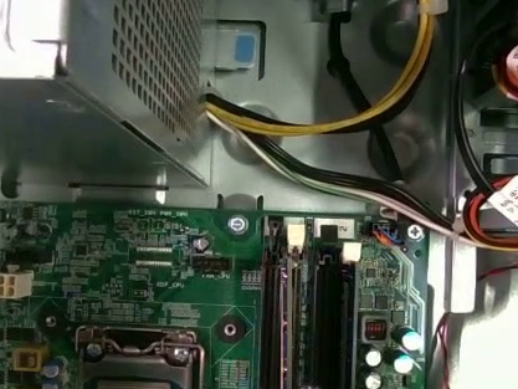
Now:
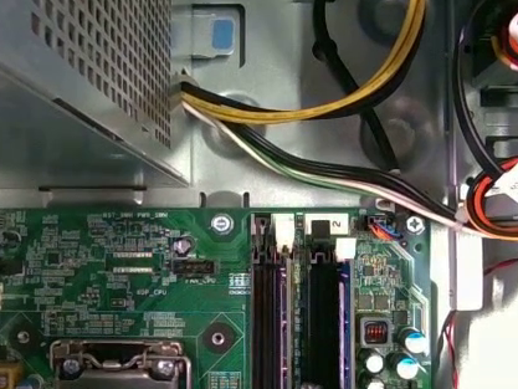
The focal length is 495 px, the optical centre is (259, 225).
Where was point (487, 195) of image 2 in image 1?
[482, 209]
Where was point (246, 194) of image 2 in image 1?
[260, 197]
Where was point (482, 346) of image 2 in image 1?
[473, 346]
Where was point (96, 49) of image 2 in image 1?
[149, 74]
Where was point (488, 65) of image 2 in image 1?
[488, 89]
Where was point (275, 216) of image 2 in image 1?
[287, 220]
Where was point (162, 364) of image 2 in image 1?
[177, 351]
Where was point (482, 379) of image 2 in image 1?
[471, 377]
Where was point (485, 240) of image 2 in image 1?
[478, 249]
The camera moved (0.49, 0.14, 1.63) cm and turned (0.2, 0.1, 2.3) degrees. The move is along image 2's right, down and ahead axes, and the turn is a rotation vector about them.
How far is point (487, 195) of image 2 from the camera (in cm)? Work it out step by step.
Same point in image 1: (482, 209)
Lens distortion: small
Without the rotation = (482, 209) rotated by (-0.2, -0.1, -2.3) degrees = (480, 202)
Parallax in x = 480 - 487 = -7 px, too small to triangulate
Estimated depth ≈ 16.0 cm
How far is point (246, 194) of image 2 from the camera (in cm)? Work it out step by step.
Same point in image 1: (260, 197)
Lens distortion: small
Without the rotation = (260, 197) rotated by (-0.2, -0.1, -2.3) degrees = (258, 199)
Parallax in x = 258 - 246 = 12 px
Pixels from centre = 258 - 259 = -1 px
Depth = (focal length × move right - pixels from centre × move ahead) / parallax = (495 × 0.49 - (-1) × 1.63) / 12 = (242.55 - (-1.63)) / 12 = 244.18 / 12 = 20.3 cm
